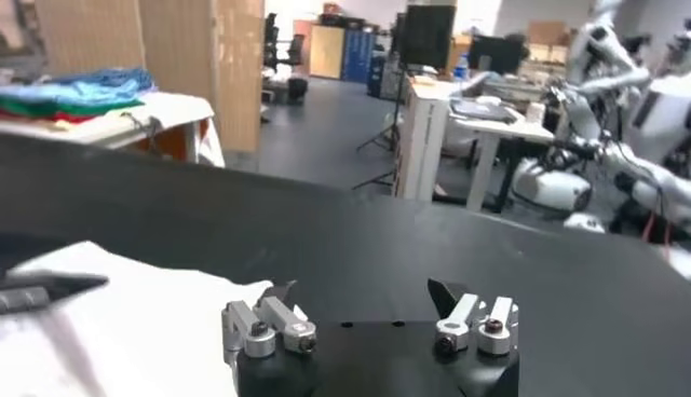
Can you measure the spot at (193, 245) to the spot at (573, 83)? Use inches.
112.1 in
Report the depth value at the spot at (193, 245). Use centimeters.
47.8 cm
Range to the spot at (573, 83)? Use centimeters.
248.3 cm
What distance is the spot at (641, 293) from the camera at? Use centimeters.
48.3 cm
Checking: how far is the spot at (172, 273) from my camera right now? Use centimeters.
38.9 cm
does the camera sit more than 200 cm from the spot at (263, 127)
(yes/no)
yes
